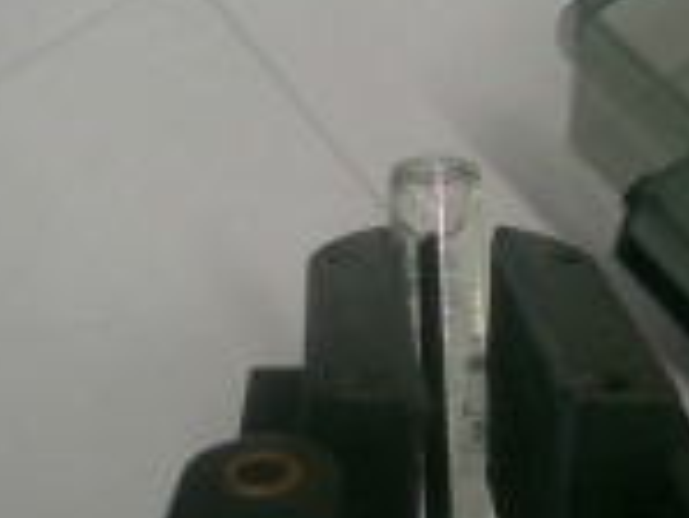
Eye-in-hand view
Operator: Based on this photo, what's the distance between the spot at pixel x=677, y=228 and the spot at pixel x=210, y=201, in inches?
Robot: about 3.4in
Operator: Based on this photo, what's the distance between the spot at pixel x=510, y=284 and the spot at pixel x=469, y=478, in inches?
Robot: about 0.7in
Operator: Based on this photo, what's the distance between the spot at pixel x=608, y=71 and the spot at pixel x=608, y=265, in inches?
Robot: about 1.5in
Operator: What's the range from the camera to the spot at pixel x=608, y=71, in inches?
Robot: about 5.9in
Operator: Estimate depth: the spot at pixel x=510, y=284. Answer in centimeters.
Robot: about 9.0cm
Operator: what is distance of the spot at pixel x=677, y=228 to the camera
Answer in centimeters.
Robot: about 14.5cm
